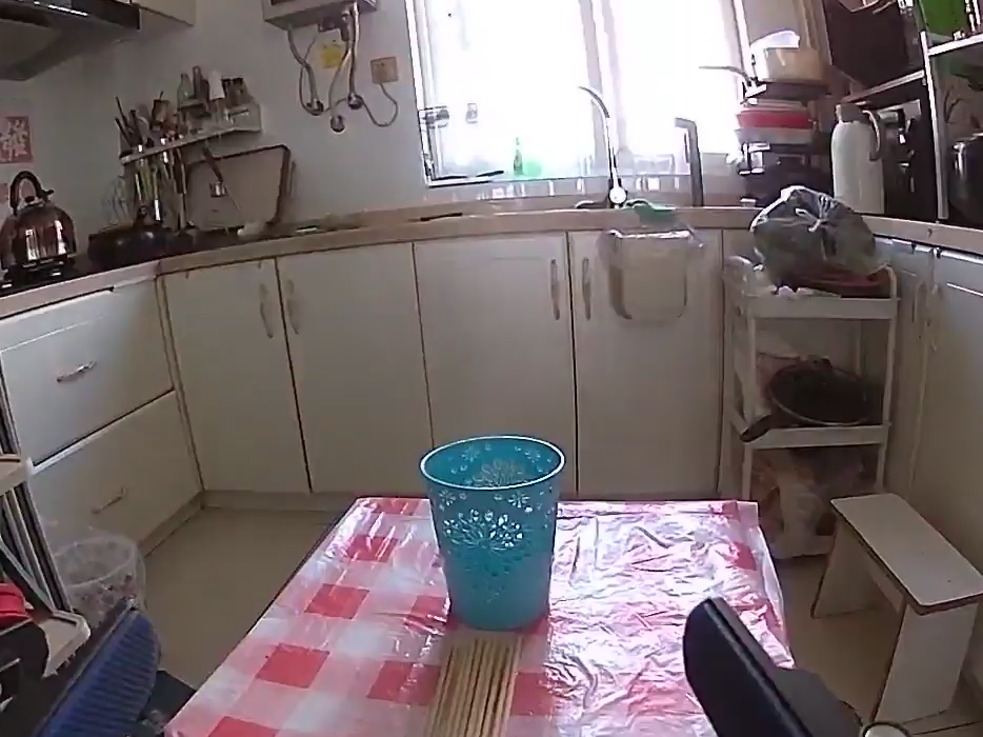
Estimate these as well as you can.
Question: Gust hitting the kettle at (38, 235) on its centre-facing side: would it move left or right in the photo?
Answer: Left.

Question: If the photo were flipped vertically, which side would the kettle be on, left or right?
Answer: Left.

